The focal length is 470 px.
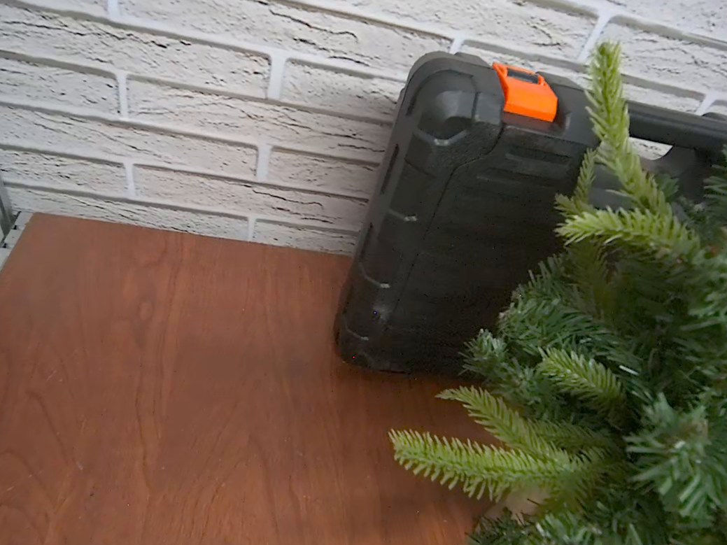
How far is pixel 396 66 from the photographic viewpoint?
1.565ft

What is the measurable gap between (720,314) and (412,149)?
194 millimetres

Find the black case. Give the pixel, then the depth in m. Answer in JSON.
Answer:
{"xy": [460, 229], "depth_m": 0.356}

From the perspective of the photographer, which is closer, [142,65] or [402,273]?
[402,273]

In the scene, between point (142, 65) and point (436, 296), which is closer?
point (436, 296)

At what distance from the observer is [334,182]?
55.6 cm

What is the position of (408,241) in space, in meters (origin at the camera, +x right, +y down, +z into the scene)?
(0.033, -0.021, 0.361)

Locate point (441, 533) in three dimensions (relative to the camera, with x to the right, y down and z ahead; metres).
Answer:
(0.064, 0.206, 0.390)

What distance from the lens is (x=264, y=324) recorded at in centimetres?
49.1

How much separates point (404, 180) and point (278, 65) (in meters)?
0.210

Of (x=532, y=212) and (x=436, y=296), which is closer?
(x=532, y=212)

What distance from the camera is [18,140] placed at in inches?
18.80

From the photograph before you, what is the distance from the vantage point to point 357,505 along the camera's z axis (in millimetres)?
388

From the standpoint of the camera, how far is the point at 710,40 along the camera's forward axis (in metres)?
0.511

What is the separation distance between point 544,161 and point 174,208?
1.348ft

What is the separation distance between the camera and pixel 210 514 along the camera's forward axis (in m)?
0.354

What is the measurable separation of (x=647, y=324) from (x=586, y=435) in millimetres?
72

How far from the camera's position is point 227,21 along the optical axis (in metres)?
0.430
